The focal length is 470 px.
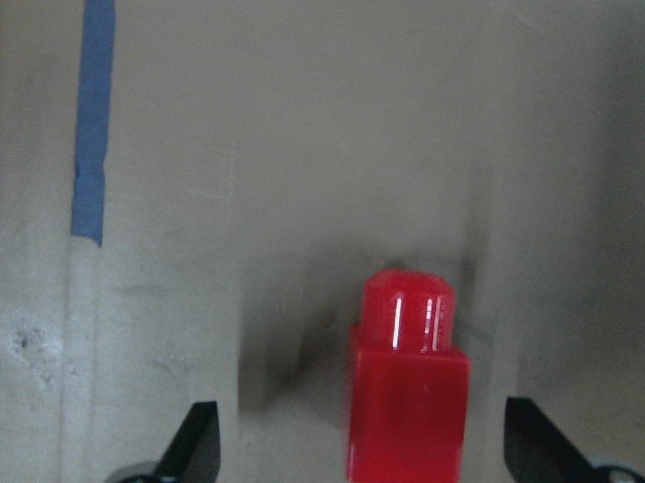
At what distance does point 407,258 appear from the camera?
6.04 inches

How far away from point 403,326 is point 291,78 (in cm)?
8.4

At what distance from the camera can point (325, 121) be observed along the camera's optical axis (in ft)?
0.490

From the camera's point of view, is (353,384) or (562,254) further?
(562,254)

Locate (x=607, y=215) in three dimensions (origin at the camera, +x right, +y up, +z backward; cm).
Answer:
(9.2, 0.7, -15.4)

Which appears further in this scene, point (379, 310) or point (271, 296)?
point (271, 296)

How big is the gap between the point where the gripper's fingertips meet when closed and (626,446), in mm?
93

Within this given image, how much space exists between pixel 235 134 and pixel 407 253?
0.222ft

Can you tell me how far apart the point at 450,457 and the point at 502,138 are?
0.098 metres

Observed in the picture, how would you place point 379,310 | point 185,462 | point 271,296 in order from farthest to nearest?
point 271,296
point 379,310
point 185,462

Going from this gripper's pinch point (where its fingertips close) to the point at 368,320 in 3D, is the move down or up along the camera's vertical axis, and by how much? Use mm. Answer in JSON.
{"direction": "up", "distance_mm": 36}

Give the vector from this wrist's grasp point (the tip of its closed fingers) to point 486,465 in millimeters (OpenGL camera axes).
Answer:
(44, -18, -1)

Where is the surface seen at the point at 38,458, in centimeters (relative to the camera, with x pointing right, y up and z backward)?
(-9.8, -7.5, -15.7)

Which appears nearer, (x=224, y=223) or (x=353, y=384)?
(x=353, y=384)

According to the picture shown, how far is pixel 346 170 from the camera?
0.494 feet

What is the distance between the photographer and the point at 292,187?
0.151 metres

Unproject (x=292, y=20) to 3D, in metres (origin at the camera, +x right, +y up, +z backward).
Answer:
(-0.011, 0.069, -0.146)

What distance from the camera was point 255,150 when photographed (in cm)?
15.0

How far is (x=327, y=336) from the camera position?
0.509ft

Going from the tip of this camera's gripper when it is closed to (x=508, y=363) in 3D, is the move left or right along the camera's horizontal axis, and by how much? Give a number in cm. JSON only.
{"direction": "right", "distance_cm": 5.0}

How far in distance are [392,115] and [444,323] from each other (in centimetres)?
6.7

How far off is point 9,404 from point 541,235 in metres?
0.186

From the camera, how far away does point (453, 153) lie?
0.151 metres

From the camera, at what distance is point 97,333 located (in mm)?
153

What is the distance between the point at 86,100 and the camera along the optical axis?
0.483ft

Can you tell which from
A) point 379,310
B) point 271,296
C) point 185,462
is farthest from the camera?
point 271,296

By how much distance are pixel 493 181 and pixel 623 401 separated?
0.089 metres
